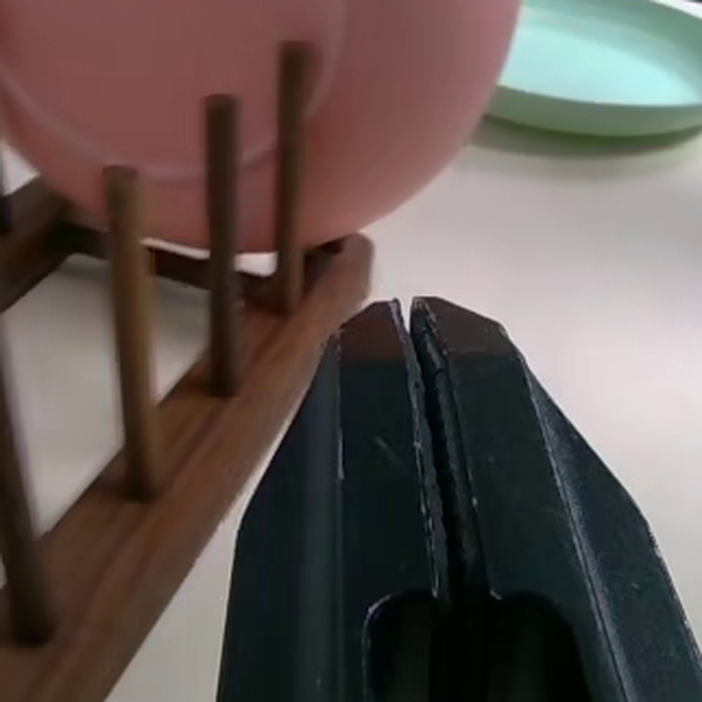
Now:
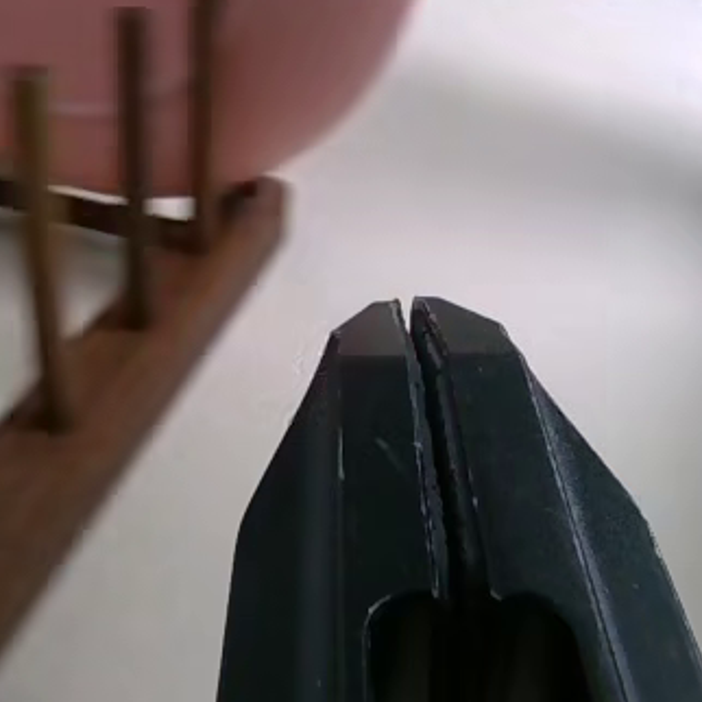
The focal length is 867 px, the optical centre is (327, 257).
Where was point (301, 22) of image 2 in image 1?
[387, 95]
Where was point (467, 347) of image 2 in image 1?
on the gripper
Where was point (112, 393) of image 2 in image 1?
[195, 463]
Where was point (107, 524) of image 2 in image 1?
[188, 593]
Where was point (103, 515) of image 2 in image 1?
[184, 584]
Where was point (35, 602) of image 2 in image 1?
[119, 675]
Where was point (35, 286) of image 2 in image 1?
[124, 372]
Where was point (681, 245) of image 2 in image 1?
out of view
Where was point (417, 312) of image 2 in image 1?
on the gripper
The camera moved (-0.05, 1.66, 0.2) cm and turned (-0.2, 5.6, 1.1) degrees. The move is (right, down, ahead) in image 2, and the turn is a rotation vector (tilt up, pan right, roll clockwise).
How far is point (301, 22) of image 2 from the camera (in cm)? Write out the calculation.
Same point in image 1: (387, 95)
Lens distortion: small
With the camera's turn undone = (387, 95) rotated by (0.2, -5.6, -1.1) degrees = (299, 92)
Shift in y = 92 − 22 = 70 px
Pixels from centre = 92 − 257 = -165 px
Depth = (focal length × move down − pixels from centre × move ahead) ÷ shift = (867 × 1.66 − (-165) × 0.2) ÷ 70 = (1439.22 − (-33)) ÷ 70 = 1472.22 ÷ 70 = 21.0 cm
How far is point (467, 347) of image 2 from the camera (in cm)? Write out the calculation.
Same point in image 1: it moves with the camera, so can't triangulate
Estimated depth ≈ 8.0 cm
